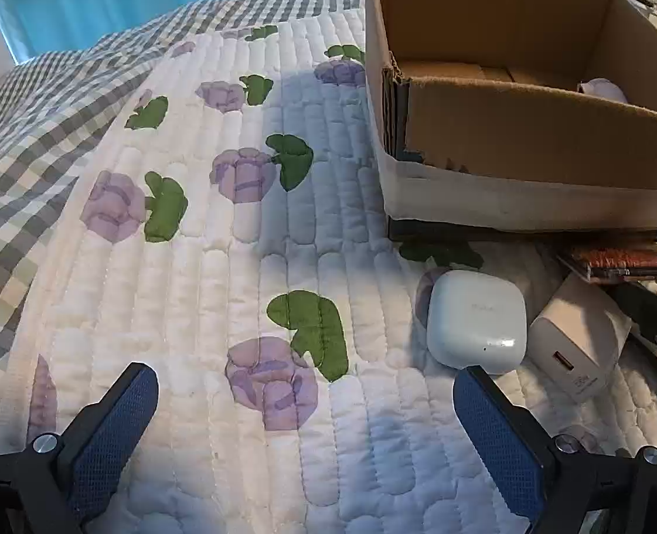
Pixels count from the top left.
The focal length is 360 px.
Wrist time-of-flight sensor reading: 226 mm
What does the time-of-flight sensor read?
226 mm

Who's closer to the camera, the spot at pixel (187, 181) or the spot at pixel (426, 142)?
In the comparison between the spot at pixel (187, 181) and the spot at pixel (426, 142), the closer to the camera is the spot at pixel (426, 142).

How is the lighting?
Soft and uneven, with shadows.

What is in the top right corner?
It is an open cardboard box.

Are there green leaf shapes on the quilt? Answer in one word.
Yes

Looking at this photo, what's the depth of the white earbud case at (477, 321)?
The distance between the lens and the white earbud case at (477, 321) is 149 millimeters.

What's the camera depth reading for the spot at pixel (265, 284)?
The range from the camera to the spot at pixel (265, 284) is 169 millimeters.

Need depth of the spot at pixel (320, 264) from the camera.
Seen from the camera, the spot at pixel (320, 264) lies at a depth of 179 millimeters.

